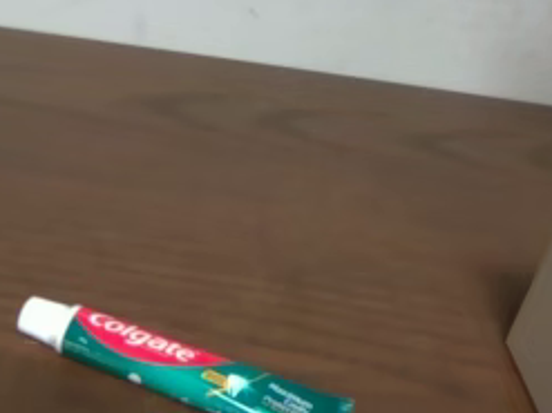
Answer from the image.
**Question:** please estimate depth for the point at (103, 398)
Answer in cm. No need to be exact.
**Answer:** approximately 30 centimetres

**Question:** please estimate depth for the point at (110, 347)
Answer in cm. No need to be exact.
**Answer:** approximately 31 centimetres

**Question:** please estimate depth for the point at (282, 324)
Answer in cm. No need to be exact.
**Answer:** approximately 36 centimetres

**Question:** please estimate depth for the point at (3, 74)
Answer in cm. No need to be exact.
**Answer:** approximately 52 centimetres

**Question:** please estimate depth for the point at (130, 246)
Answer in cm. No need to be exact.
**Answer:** approximately 39 centimetres

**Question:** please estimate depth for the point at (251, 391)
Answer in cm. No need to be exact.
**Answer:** approximately 30 centimetres

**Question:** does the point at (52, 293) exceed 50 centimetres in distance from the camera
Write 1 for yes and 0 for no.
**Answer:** 0

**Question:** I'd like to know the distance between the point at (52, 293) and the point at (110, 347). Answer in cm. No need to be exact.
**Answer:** approximately 6 centimetres

